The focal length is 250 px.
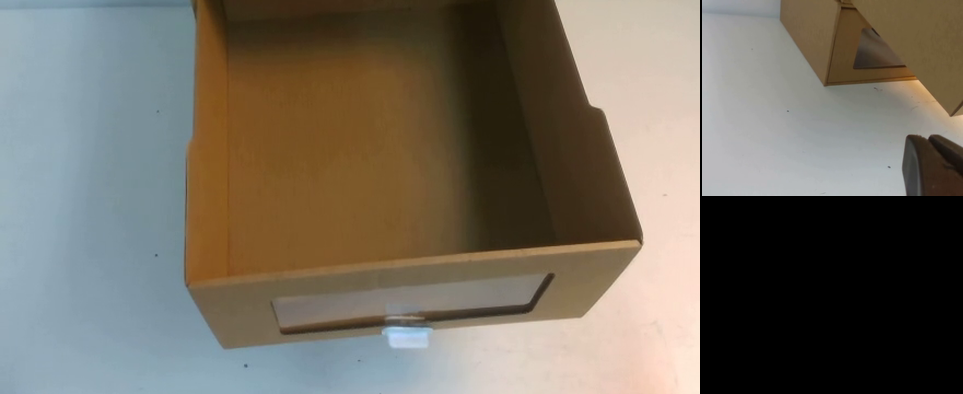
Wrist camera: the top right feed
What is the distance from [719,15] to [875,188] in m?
0.492

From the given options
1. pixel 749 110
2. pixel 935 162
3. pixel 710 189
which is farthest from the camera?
pixel 749 110

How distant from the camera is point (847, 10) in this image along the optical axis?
1.062ft

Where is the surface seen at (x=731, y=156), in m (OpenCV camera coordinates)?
(-0.097, 0.054, 0.241)

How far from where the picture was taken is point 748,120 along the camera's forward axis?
0.938 ft

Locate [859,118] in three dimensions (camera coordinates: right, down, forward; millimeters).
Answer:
(34, 24, 327)

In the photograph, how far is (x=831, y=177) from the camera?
24.1cm

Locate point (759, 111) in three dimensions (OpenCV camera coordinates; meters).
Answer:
(-0.089, 0.013, 0.302)

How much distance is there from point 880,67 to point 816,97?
0.130m

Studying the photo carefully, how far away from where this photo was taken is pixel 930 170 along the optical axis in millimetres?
85

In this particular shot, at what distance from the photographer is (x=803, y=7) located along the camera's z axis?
0.429 meters

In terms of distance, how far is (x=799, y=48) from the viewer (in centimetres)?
46.8

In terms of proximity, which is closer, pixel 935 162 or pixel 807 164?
pixel 935 162

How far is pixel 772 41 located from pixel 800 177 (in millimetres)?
317

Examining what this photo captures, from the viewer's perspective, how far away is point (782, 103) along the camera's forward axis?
0.323 metres

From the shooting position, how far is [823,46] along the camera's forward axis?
0.368 metres

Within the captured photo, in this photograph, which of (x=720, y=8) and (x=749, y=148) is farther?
(x=720, y=8)

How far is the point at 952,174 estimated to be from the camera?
83 millimetres

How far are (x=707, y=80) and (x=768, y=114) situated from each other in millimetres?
107

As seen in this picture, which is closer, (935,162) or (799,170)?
(935,162)

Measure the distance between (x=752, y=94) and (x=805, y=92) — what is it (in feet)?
0.232

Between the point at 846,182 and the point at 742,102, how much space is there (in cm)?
16.3

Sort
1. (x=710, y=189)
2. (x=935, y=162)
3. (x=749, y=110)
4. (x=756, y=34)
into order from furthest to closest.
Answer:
(x=756, y=34) → (x=749, y=110) → (x=710, y=189) → (x=935, y=162)
